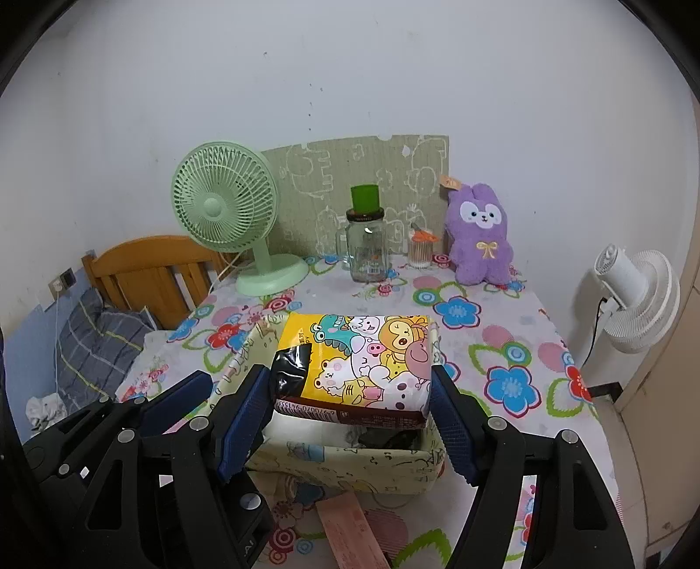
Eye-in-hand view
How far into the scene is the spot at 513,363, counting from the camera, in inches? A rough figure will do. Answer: 13
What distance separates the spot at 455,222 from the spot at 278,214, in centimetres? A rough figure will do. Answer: 42
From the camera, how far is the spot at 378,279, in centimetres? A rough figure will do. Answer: 54
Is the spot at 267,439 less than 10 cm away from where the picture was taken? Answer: No
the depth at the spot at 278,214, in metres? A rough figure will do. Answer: 0.65
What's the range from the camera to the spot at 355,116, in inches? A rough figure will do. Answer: 19
